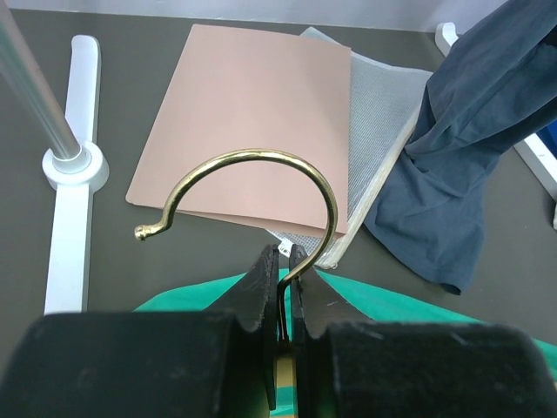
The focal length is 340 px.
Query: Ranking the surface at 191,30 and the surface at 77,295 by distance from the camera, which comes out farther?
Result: surface at 191,30
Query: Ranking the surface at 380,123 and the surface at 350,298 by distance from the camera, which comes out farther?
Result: surface at 380,123
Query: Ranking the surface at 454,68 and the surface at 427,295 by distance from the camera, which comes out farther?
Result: surface at 427,295
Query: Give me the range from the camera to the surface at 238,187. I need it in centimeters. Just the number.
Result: 37.6
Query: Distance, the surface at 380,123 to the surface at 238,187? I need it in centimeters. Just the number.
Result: 21.8
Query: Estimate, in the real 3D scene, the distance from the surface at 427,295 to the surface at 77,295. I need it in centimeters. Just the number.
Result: 35.5
